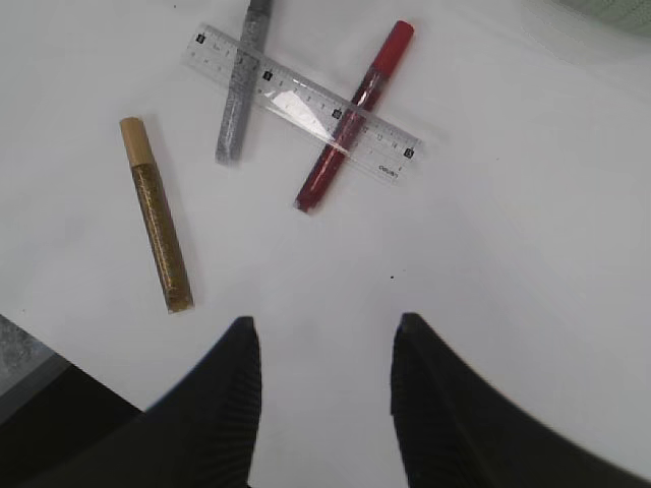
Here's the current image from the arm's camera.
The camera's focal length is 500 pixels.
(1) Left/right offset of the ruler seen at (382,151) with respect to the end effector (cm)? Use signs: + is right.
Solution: 3.9
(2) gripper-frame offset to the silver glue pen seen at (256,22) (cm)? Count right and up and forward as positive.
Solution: -3.7, 5.9, 24.0
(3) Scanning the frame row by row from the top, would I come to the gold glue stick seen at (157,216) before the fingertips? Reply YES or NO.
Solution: YES
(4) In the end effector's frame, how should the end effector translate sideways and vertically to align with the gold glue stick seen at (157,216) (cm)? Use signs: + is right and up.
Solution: -10.3, -5.4
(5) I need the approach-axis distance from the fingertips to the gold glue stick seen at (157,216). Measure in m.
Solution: 0.198
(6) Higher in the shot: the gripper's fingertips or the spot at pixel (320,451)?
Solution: the gripper's fingertips
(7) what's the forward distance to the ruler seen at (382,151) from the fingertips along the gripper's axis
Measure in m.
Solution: 0.189
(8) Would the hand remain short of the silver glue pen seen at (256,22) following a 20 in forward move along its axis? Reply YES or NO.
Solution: NO
